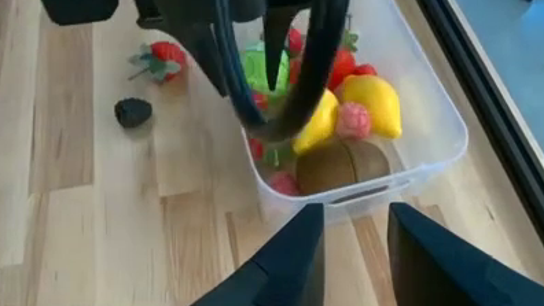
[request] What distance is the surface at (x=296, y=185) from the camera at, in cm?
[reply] 32.2
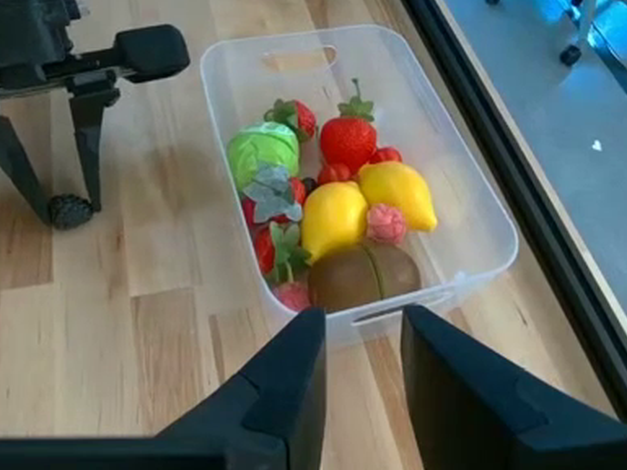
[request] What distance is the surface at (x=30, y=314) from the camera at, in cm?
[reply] 30.9
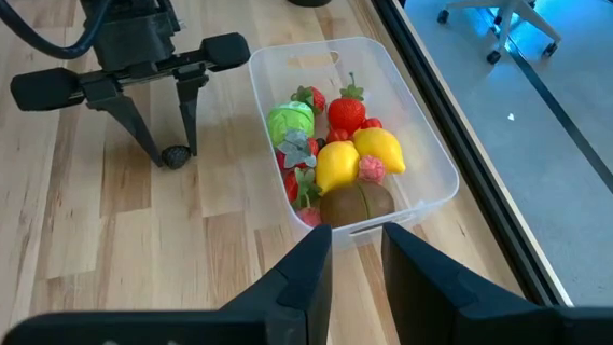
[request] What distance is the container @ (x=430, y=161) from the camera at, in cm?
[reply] 31.3
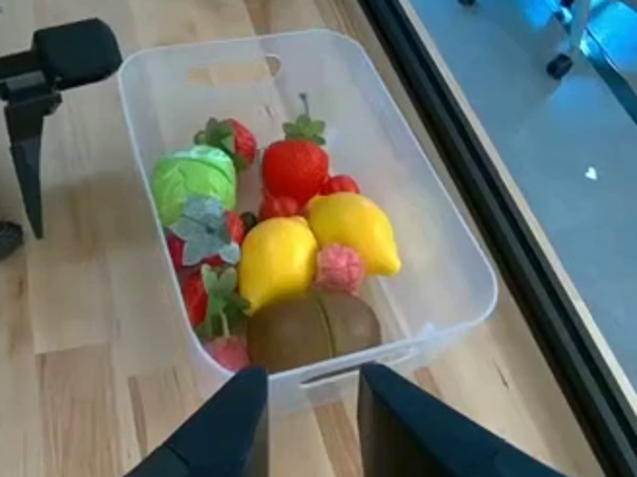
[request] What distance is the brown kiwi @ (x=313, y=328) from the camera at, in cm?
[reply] 29.3
